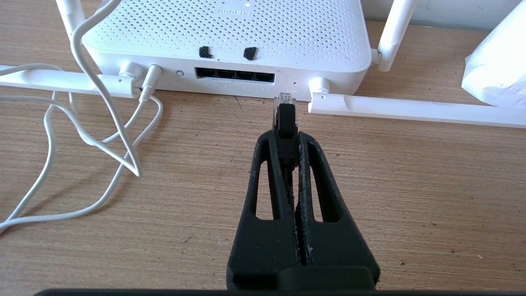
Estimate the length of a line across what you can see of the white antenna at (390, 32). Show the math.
True span ≈ 1.4 cm
Edges: (383, 29), (402, 37)
Span in the image = √((402 − 383)² + (37 − 29)²) = 21 px
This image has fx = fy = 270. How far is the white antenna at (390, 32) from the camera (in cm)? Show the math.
Depth = focal length × true span ÷ span in the image = 270 × 1.4 ÷ 21 = 18.0 cm
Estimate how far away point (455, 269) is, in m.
0.149
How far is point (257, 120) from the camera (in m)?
0.192
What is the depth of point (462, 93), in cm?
21.5
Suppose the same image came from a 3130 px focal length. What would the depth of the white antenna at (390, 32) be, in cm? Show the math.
Depth = focal length × true span ÷ span in the image = 3130 × 1.4 ÷ 21 = 208.7 cm
